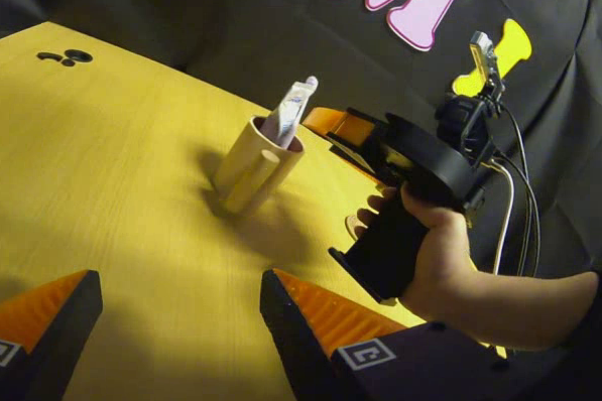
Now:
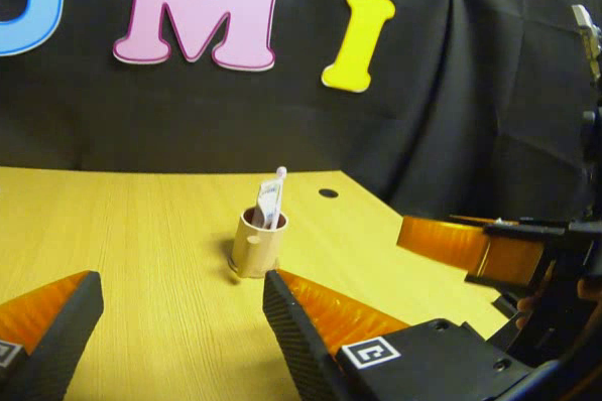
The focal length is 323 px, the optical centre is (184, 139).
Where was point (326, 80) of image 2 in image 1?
[455, 86]
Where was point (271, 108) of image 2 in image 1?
[403, 89]
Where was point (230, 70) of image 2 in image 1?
[395, 35]
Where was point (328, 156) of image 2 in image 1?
hidden
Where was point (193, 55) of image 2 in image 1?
[373, 5]
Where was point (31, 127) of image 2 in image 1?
[166, 7]
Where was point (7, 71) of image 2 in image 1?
out of view
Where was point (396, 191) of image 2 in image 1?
hidden
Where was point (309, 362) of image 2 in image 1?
on the gripper
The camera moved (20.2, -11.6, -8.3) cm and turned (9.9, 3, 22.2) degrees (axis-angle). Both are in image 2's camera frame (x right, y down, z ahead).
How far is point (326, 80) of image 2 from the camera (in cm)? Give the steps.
Same point in image 1: (455, 86)
Lens distortion: too large to triangulate
Estimated depth: about 74.2 cm
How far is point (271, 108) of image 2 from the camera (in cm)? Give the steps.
Same point in image 1: (403, 89)
Lens distortion: too large to triangulate
Estimated depth: about 75.8 cm
